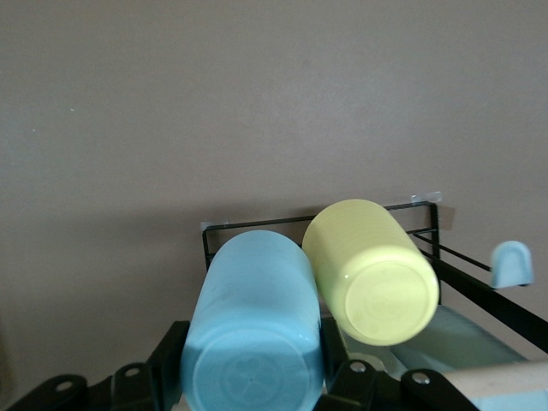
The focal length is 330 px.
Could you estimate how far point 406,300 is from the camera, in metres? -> Approximately 0.181 metres.
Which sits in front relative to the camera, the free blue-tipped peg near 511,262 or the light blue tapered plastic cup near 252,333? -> The light blue tapered plastic cup.
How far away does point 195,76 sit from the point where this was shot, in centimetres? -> Approximately 30.6 centimetres.
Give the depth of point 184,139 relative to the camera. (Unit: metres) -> Approximately 0.314 metres.
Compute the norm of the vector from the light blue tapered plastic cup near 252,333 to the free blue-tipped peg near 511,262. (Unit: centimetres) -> Approximately 18.6 centimetres.
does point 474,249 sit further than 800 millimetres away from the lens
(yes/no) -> No.
